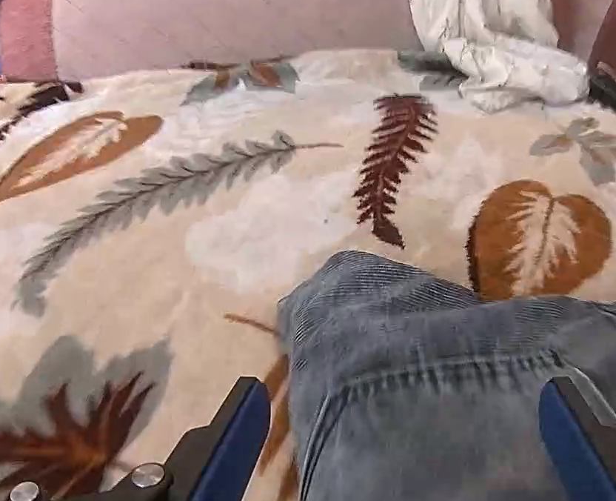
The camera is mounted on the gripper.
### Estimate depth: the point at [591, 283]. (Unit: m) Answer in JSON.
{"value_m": 0.264}

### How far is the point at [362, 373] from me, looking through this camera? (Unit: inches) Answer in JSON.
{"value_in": 6.4}

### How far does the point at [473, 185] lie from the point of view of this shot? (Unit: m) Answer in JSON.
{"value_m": 0.336}

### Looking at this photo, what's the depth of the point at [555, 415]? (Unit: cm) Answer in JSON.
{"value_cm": 9.0}

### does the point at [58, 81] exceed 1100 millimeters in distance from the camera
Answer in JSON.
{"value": false}

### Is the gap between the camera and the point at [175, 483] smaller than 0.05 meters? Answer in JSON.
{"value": false}

